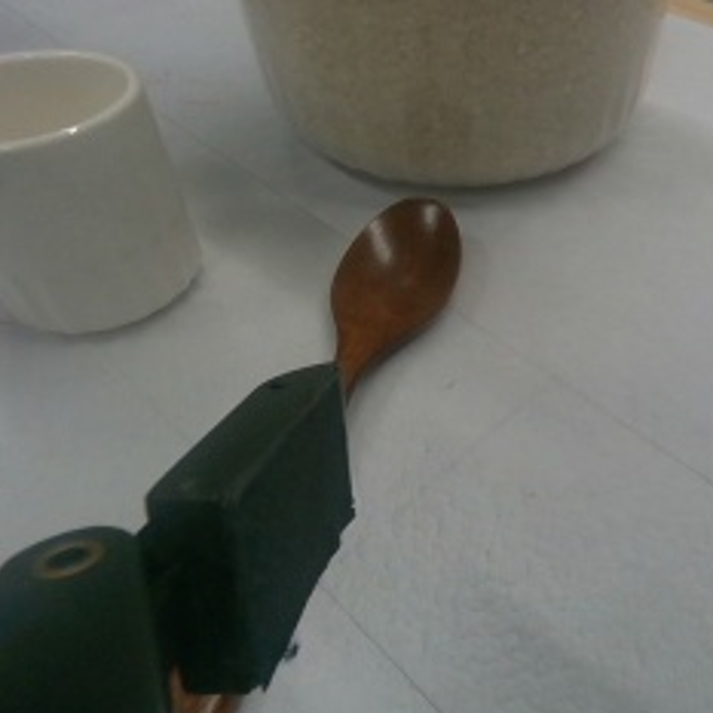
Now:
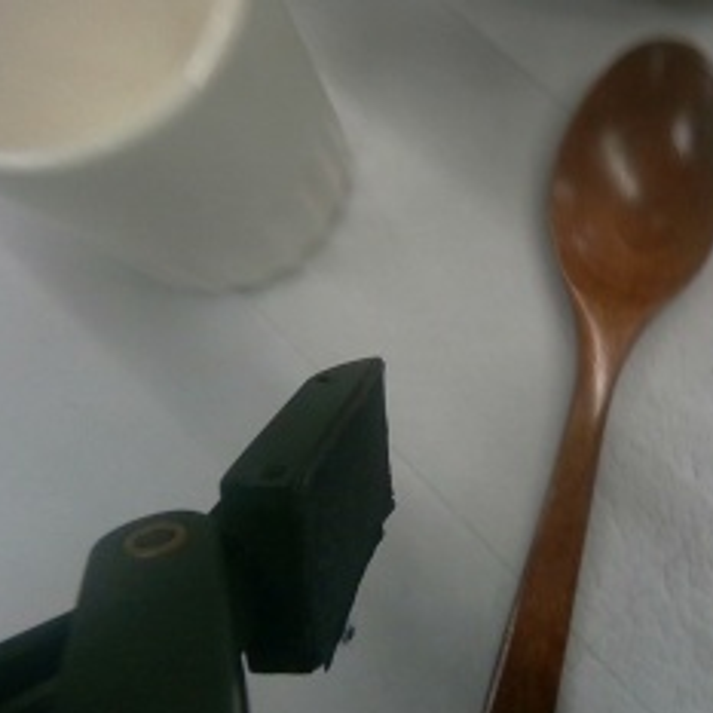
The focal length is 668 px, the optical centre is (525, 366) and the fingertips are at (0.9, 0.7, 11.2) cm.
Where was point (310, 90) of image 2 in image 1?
[168, 195]
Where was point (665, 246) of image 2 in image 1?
[412, 310]
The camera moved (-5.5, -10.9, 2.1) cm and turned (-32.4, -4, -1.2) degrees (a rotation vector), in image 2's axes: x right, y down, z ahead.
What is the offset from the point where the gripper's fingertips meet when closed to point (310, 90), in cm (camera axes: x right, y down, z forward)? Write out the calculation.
In image 1: (168, 195)
Lens distortion: small
Without the rotation = (168, 195) rotated by (32.4, 4, 1.2) degrees = (107, -333)
Parallax in y = -333 - 90 = -423 px
Pixels from centre = -333 - 366 = -699 px
Depth = (focal length · move down - pixels from centre · move ahead) / parallax = (668 · (-10.9) - (-699) · 2.1) / (-423) = (-7281.2 - (-1467.9)) / (-423) = -5813.3 / (-423) = 13.7 cm
Right of the camera = (x - centre x) · depth / focal length = (310 - 525) · 13.7 / 668 = -4.4 cm
Down from the camera = (y - centre y) · depth / focal length = (90 - 366) · 13.7 / 668 = -5.7 cm
Offset = (right, down, depth) - fingertips = (-4.4, -5.7, 13.7) - (0.9, 0.7, 11.2) = (-5.3, -6.4, 2.5) cm
If I closed now, would that point be between the fingertips? no
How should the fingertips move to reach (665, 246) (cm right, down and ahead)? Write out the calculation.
In image 1: (412, 310)
Lens distortion: small
Without the rotation = (412, 310) rotated by (32.4, 4, 1.2) degrees = (445, -140)
Parallax in y = -140 - 246 = -386 px
Pixels from centre = -140 - 366 = -506 px
Depth = (focal length · move down - pixels from centre · move ahead) / parallax = (668 · (-10.9) - (-506) · 2.1) / (-386) = (-7281.2 - (-1062.6)) / (-386) = -6218.6 / (-386) = 16.1 cm
Right of the camera = (x - centre x) · depth / focal length = (665 - 525) · 16.1 / 668 = 3.4 cm
Down from the camera = (y - centre y) · depth / focal length = (246 - 366) · 16.1 / 668 = -2.9 cm
Offset = (right, down, depth) - fingertips = (3.4, -2.9, 16.1) - (0.9, 0.7, 11.2) = (2.5, -3.6, 4.9) cm
If I closed now, would that point be between the fingertips? no
